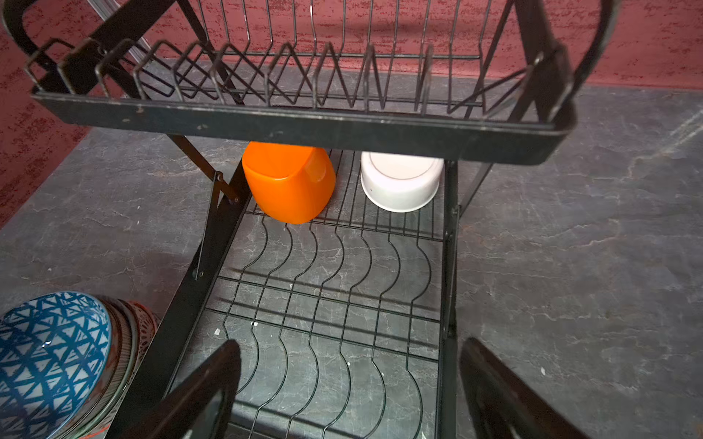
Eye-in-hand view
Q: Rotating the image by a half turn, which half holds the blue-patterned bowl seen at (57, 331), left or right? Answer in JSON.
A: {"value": "right"}
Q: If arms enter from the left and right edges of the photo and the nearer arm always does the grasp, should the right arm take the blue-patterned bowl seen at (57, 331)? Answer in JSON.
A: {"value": "no"}
